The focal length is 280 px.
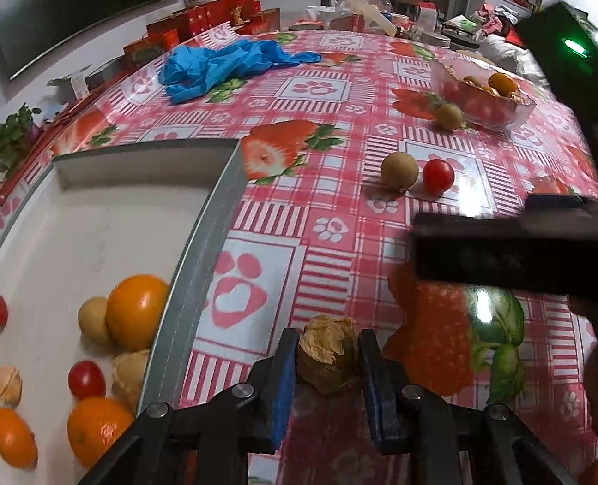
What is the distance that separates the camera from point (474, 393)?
10.2cm

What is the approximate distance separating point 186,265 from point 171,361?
0.041 m

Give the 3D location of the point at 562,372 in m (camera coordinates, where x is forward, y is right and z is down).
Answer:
(0.097, 0.149, 0.072)

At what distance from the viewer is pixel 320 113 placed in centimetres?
24.6

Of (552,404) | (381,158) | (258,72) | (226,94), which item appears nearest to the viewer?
(552,404)

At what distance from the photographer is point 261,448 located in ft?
0.205

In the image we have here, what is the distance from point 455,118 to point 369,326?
0.210 m

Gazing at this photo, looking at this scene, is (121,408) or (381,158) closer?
(121,408)

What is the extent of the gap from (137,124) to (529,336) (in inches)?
15.79

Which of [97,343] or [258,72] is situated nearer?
[97,343]

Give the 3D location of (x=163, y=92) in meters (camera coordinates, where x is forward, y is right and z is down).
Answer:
(0.316, -0.186, -0.203)

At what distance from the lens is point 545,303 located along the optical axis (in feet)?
0.406

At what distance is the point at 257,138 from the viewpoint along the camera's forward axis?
0.741ft

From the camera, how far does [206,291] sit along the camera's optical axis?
14.2cm

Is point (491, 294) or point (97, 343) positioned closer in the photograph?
point (97, 343)

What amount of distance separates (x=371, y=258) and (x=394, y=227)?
0.028 metres

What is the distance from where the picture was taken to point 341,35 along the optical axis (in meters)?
0.436

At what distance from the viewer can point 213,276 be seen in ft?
0.490

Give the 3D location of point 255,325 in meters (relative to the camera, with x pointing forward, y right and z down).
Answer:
(0.132, -0.021, 0.039)

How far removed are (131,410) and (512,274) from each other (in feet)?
0.509

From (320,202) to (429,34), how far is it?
63.7 cm

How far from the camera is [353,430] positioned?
0.328 feet

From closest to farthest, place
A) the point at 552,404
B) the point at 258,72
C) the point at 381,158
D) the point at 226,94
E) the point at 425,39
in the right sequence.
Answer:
the point at 552,404, the point at 381,158, the point at 226,94, the point at 258,72, the point at 425,39
